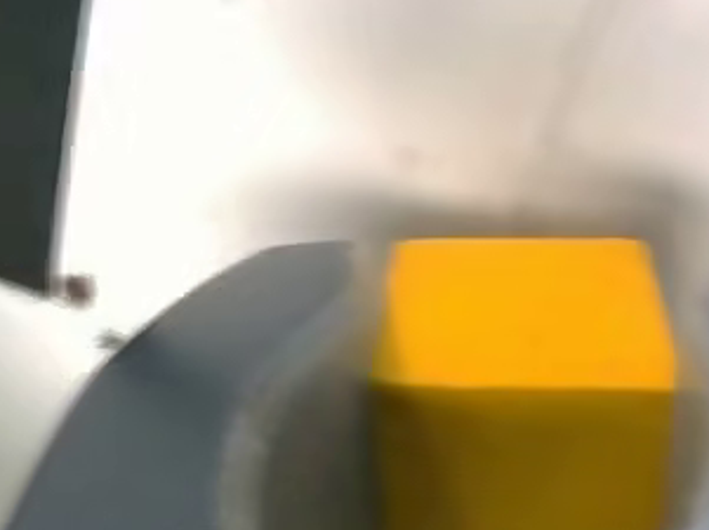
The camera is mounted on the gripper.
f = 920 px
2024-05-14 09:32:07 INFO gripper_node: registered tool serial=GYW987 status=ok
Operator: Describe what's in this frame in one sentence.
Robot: A blurry close-up shows a yellow-orange block next to a dark grey curved shape, with a bright whitish surface behind and a dark area in the top left corner.
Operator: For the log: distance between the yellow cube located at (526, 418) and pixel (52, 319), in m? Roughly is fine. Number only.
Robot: 0.14
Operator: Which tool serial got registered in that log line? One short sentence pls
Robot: The registered tool serial is GYW987.
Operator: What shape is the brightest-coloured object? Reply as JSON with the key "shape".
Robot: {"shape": "cube"}
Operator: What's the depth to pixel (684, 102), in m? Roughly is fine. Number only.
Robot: 0.17
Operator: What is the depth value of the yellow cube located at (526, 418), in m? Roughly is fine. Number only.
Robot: 0.12
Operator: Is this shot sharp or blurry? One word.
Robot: Blurry
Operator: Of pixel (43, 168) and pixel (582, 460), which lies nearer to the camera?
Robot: pixel (582, 460)
